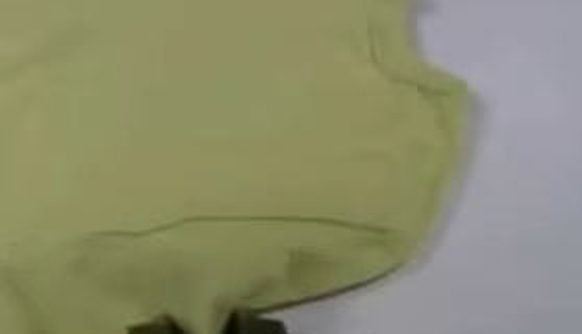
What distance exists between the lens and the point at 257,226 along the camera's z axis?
0.904 feet

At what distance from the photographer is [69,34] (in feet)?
1.481

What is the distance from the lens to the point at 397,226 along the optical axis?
0.279 m

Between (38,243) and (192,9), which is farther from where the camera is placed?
(192,9)

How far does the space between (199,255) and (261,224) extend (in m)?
0.036

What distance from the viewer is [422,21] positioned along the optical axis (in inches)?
17.35

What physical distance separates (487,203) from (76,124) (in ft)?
0.681

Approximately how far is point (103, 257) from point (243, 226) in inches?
2.27

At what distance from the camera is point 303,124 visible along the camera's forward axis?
1.127 feet

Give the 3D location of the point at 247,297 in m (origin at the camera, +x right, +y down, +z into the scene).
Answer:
(-0.017, 0.048, 0.253)

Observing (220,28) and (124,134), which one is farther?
(220,28)

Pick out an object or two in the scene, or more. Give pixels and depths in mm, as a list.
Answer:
- green fabric (59,130): 354 mm

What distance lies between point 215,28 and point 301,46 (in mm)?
64

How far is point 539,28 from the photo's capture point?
42.3cm

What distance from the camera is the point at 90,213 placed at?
0.294 metres

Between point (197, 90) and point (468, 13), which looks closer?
point (197, 90)

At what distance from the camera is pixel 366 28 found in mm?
423

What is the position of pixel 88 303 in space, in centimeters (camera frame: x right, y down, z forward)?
(-7.5, 5.1, 24.8)
